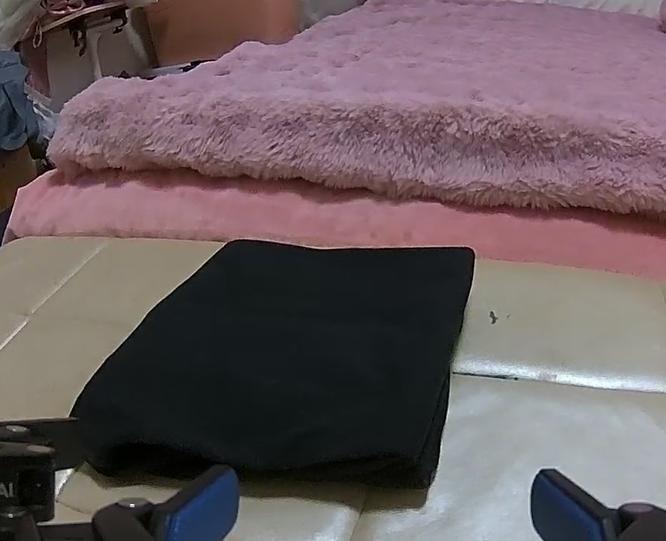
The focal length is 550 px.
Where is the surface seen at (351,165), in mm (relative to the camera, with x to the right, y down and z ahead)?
(18, -112, 589)

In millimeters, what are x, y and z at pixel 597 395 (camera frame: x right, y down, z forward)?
(178, 82, 342)

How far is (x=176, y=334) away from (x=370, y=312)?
0.476 feet

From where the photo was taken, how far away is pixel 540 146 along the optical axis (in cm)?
53.1

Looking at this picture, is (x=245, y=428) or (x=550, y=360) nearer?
(x=245, y=428)

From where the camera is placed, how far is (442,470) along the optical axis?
0.31 m

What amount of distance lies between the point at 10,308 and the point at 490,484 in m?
0.53

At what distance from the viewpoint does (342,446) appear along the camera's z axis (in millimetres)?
304

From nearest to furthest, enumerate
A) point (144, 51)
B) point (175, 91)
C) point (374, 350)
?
point (374, 350) → point (175, 91) → point (144, 51)

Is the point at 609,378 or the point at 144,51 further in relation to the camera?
the point at 144,51

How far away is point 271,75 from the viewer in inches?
35.45

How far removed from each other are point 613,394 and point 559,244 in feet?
0.67

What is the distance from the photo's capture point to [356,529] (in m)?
0.28

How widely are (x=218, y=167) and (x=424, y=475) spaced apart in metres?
0.46

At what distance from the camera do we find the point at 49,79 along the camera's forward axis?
1660 millimetres

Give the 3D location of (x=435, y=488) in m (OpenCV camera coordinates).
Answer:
(0.058, 0.125, 0.301)

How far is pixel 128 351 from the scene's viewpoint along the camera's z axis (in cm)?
39.2

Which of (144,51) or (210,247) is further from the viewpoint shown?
(144,51)

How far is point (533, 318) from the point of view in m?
0.42

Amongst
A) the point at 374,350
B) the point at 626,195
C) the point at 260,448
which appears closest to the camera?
the point at 260,448

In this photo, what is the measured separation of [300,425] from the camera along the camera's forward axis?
12.80 inches

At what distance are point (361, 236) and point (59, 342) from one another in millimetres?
316

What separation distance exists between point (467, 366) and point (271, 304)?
155mm
